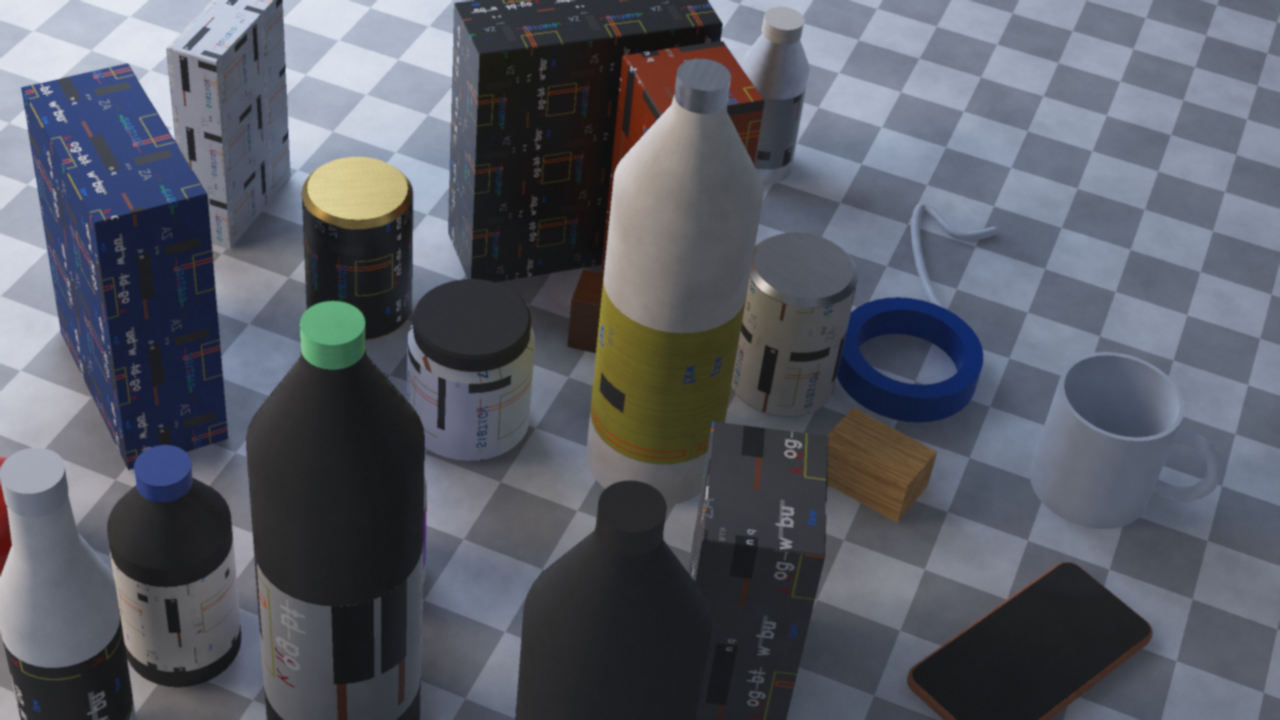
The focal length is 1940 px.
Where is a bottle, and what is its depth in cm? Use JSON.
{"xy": [338, 531], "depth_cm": 94.4}
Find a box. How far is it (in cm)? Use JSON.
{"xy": [129, 259], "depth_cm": 112.8}
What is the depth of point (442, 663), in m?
1.155
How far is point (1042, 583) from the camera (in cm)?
123.1
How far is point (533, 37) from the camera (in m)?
1.274
